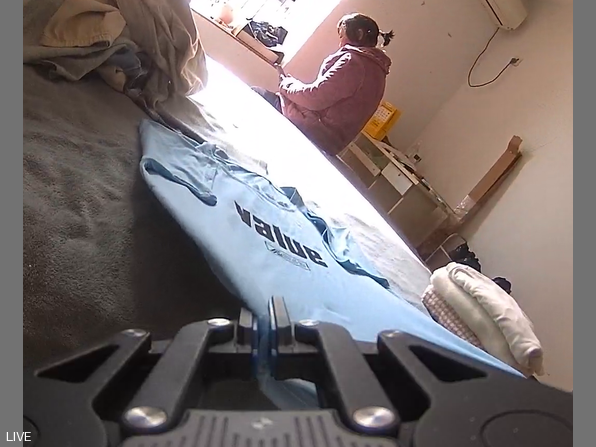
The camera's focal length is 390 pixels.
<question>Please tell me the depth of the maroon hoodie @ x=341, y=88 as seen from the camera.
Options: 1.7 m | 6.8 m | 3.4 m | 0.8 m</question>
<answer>1.7 m</answer>
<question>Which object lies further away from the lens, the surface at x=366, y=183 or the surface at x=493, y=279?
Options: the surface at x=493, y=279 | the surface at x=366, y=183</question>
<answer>the surface at x=366, y=183</answer>
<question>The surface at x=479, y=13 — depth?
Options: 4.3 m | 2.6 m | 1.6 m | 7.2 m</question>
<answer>2.6 m</answer>
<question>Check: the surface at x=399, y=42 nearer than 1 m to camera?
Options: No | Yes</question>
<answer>No</answer>
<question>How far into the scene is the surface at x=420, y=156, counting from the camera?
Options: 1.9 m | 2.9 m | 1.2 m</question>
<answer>2.9 m</answer>
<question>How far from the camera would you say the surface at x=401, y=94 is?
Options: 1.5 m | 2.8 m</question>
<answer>2.8 m</answer>
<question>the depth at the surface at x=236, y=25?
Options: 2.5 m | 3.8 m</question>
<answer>2.5 m</answer>
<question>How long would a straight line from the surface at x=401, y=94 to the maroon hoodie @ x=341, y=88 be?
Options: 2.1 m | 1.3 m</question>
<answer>1.3 m</answer>
